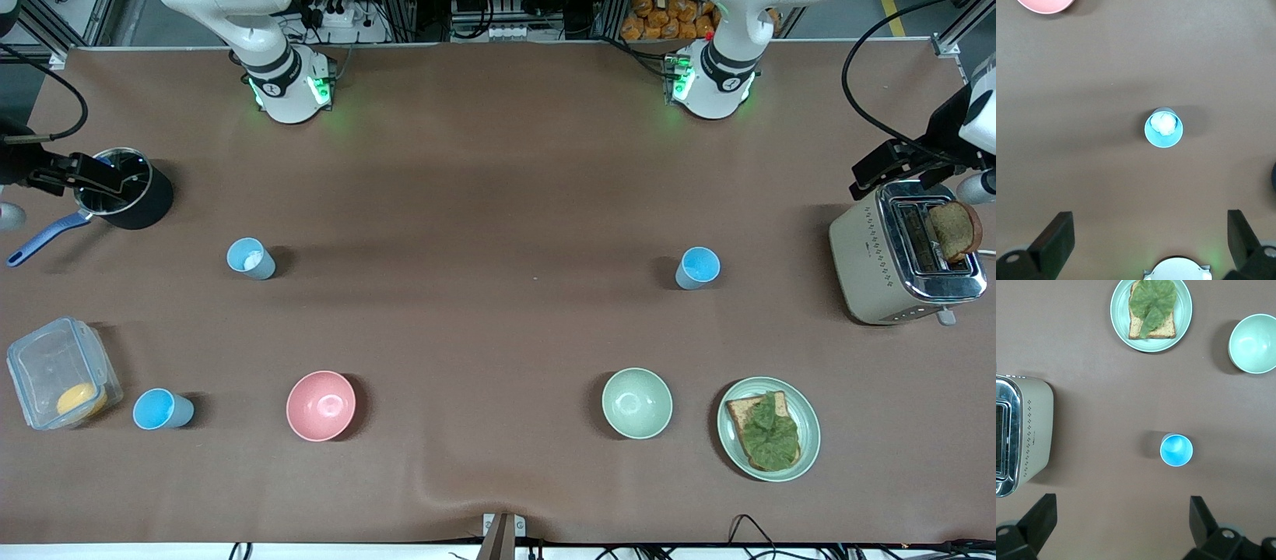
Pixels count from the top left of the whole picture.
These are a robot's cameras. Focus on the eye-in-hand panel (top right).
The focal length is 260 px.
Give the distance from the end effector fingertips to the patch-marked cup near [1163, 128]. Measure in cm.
40.8 centimetres

